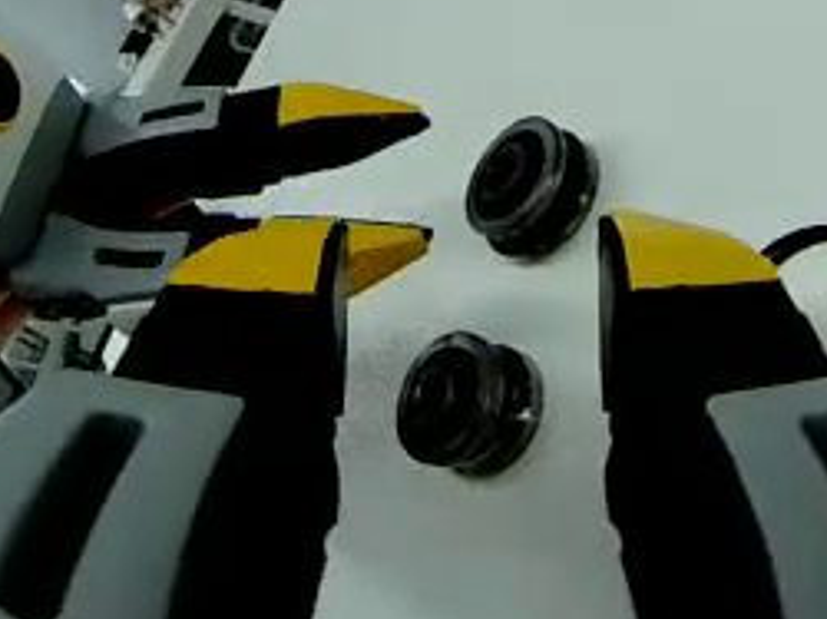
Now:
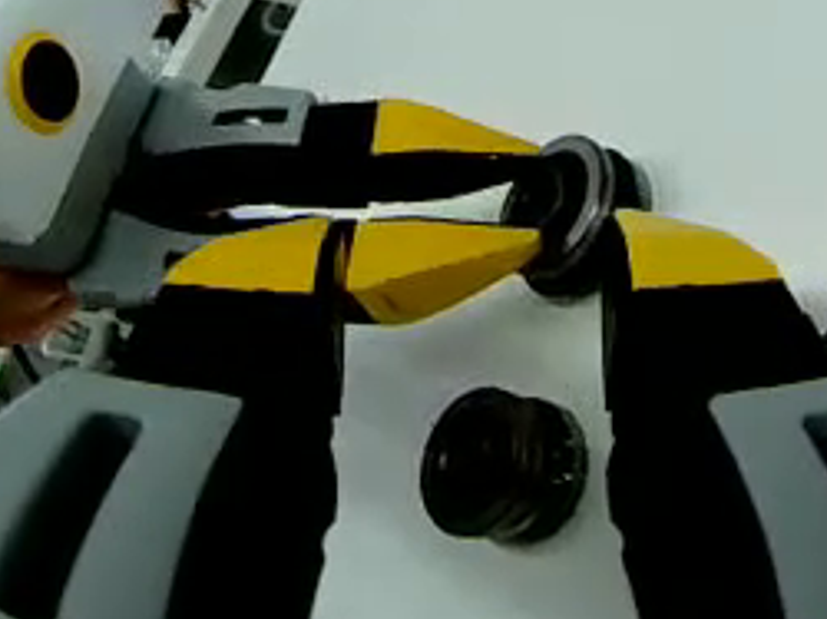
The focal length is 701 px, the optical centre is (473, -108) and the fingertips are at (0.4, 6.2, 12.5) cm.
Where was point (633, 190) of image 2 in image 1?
[583, 165]
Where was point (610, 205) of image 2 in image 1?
[566, 179]
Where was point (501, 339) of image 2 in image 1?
[465, 291]
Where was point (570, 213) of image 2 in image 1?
[528, 182]
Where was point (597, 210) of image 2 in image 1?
[551, 180]
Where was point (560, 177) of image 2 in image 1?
[522, 152]
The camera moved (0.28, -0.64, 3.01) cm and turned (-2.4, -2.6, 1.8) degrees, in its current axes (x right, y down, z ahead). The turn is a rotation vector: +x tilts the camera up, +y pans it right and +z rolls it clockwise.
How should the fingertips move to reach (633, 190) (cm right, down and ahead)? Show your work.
Match in image 1: (583, 165)
Lens distortion: too large to triangulate
Depth by eye ≈ 16.4 cm
Right of the camera ≈ 4.1 cm
Down from the camera ≈ 7.6 cm
Offset = (right, down, depth) − fingertips = (4.1, 7.6, 16.4) − (0.4, 6.2, 12.5) = (3.7, 1.4, 3.9) cm
Between the fingers? no
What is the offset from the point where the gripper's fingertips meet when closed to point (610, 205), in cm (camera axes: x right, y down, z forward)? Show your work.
Match in image 1: (566, 179)
Lens distortion: too large to triangulate
Depth by eye ≈ 15.7 cm
Right of the camera ≈ 3.4 cm
Down from the camera ≈ 7.6 cm
Offset = (right, down, depth) − fingertips = (3.4, 7.6, 15.7) − (0.4, 6.2, 12.5) = (3.0, 1.4, 3.2) cm
Between the fingers? no
